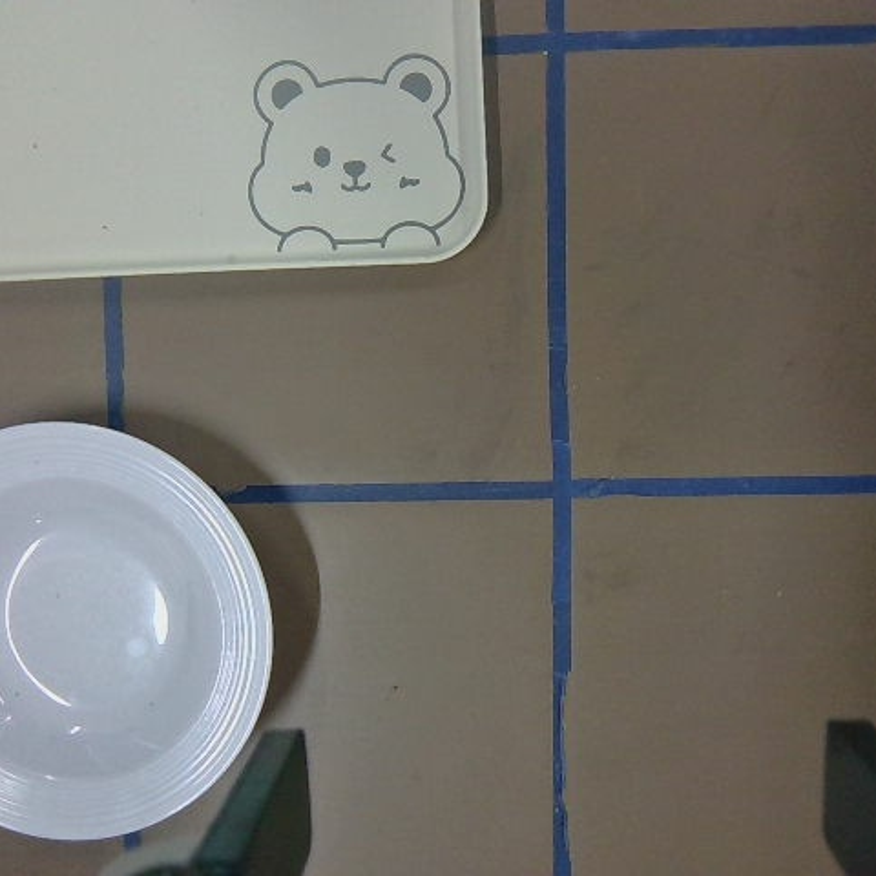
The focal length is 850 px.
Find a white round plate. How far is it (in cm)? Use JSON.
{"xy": [90, 615], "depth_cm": 47.1}
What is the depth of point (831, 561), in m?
0.465
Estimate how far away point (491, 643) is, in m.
0.474
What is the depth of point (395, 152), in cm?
45.2
